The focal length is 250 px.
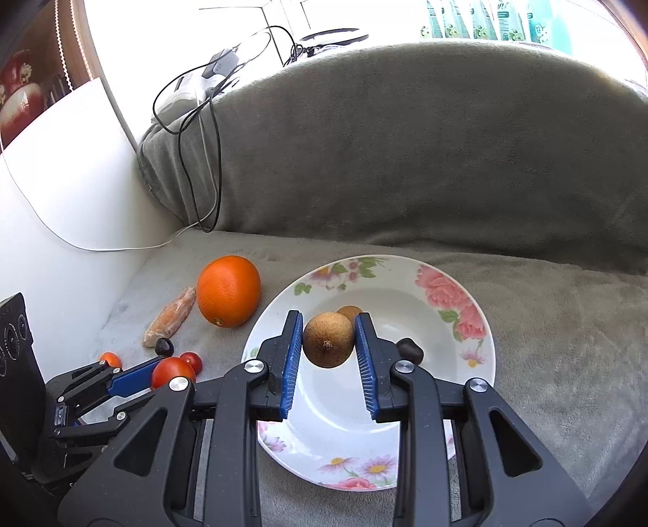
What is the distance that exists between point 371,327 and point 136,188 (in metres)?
0.496

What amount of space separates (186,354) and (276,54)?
0.991 m

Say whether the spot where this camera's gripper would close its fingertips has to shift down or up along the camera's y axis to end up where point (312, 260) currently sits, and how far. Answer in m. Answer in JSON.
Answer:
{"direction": "up", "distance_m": 0.032}

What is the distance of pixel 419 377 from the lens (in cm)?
7.1

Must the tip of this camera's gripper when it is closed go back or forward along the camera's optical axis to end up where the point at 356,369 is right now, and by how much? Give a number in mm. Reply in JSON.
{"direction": "forward", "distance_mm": 43}

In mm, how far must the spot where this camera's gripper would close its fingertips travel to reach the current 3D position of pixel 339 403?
73

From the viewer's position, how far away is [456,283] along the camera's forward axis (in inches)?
6.50

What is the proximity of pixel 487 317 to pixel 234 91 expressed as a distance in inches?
12.71

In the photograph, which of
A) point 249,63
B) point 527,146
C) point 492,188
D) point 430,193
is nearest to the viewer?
point 527,146

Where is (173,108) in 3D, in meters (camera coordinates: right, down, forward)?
(-0.231, -0.224, 0.279)

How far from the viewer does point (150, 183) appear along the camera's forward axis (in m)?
0.369

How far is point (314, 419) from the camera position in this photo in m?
0.147

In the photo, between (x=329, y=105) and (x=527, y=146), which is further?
(x=329, y=105)

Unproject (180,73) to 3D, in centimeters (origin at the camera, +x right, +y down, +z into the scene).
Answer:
(-32.3, -40.5, 37.0)

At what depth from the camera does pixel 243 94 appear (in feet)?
0.681

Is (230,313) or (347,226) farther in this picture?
(347,226)

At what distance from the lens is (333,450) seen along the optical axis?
0.400 feet

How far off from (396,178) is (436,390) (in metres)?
0.196

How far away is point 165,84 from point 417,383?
2.007 ft

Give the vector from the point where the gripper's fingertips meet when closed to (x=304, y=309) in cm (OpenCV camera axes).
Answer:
(-1.9, 0.8, 7.6)

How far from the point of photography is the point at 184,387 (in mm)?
62

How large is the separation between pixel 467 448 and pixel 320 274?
0.582 feet

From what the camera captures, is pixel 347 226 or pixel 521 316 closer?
pixel 521 316

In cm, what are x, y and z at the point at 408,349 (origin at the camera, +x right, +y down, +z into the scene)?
(5.6, 6.2, 15.4)

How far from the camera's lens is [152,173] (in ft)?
1.174

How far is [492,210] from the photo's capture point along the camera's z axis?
0.195 m

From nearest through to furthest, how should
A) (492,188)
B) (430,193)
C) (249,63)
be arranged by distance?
(492,188)
(430,193)
(249,63)
